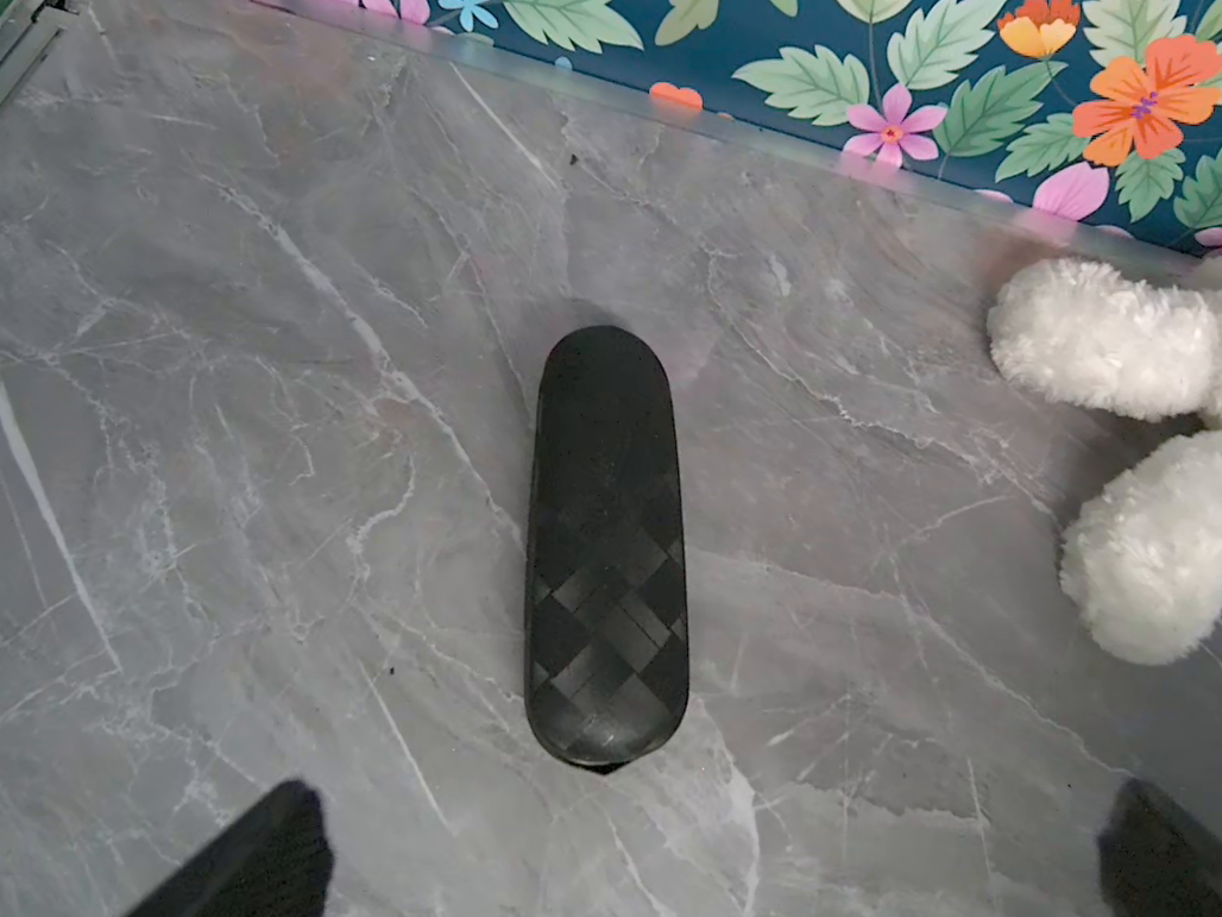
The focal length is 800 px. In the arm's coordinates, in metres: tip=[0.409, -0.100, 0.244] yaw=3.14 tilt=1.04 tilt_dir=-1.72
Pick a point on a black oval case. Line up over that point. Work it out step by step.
Black oval case: pixel (605, 542)
Spot straight below the gripper: (567, 871)
Error right in the picture ≈ 0.001 m
Error up in the picture ≈ 0.099 m
Picture right, in the arm's axes = (cos(yaw), sin(yaw)) = (cos(3.14), sin(3.14)) = (-1.000, 0.002)
Picture up, in the arm's axes = (-sin(yaw), cos(yaw)) = (-0.002, -1.000)
Move = error right × picture right + error up × picture up = 0.001 × (-1.000, 0.002) + 0.099 × (-0.002, -1.000) = (-0.001, -0.099) m
Goal = tip + move = (0.409, -0.100) + (-0.001, -0.099) = (0.408, -0.199) m
Length of the move = √((-0.001)² + (-0.099)²) = 0.099 m
Lined up to begin with (within 0.02 m)? 0.099 ≥ 0.02, so no
